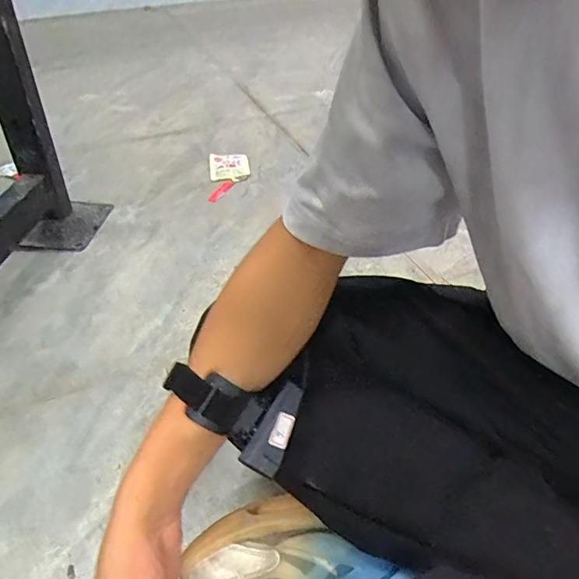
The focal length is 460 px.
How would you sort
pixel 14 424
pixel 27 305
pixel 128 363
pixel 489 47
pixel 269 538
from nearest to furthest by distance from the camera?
pixel 489 47 → pixel 269 538 → pixel 14 424 → pixel 128 363 → pixel 27 305

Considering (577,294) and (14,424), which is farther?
(14,424)

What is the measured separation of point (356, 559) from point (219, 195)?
75.8cm

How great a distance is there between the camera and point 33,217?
80.2 centimetres

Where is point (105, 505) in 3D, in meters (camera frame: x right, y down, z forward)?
(-0.193, 0.226, 0.481)

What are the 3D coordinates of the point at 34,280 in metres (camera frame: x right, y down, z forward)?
(-0.424, -0.015, 0.764)

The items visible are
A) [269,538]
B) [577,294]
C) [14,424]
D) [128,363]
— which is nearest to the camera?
[577,294]

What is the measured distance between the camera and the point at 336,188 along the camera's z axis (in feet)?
0.976

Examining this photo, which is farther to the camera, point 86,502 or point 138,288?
point 138,288

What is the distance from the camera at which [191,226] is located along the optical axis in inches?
34.58

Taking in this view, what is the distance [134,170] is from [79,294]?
41.7cm

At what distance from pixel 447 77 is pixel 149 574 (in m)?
0.337

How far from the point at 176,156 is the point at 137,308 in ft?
1.731

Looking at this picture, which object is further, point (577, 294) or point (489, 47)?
point (577, 294)

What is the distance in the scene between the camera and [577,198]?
24.2 centimetres

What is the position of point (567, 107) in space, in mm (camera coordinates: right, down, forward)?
(128, -84, 211)

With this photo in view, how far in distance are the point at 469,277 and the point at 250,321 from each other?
0.528 metres

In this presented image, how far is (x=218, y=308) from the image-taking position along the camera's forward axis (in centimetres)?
33.8

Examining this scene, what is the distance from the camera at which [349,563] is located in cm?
36.3

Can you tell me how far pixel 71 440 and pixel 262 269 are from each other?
1.208 ft

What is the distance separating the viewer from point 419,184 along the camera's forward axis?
282mm

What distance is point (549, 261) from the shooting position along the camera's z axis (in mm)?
261

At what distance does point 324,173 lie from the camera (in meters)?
0.302
